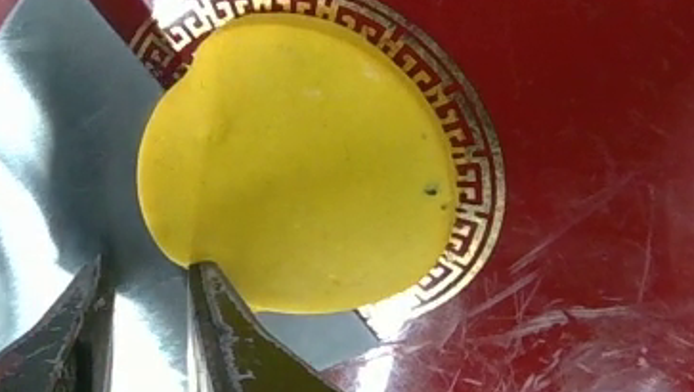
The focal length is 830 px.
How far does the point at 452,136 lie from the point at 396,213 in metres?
0.01

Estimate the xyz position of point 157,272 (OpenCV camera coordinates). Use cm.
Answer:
(-3.6, 1.5, 15.4)

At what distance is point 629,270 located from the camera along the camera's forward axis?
134 millimetres

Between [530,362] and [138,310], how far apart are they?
7.2 cm

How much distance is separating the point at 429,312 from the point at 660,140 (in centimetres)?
5.0

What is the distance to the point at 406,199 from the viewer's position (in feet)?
0.43

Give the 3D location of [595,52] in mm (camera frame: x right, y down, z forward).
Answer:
(32, -19, 117)

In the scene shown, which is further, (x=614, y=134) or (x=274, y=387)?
(x=614, y=134)

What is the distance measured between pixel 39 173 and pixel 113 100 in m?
0.02

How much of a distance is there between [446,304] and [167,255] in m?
0.05

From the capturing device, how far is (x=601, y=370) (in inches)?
5.81

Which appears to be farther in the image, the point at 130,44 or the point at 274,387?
the point at 130,44

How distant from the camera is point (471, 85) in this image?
12.5 cm

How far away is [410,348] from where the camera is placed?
0.16 metres

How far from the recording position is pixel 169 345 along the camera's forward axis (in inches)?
6.44

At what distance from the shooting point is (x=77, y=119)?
141mm

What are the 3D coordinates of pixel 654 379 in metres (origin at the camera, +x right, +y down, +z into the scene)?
(0.047, 0.029, 0.145)

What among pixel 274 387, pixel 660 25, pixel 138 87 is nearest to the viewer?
pixel 274 387

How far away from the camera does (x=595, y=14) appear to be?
4.48 inches

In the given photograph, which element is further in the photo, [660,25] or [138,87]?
[138,87]

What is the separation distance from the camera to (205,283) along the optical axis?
125 mm

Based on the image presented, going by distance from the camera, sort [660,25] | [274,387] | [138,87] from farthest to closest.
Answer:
1. [138,87]
2. [660,25]
3. [274,387]
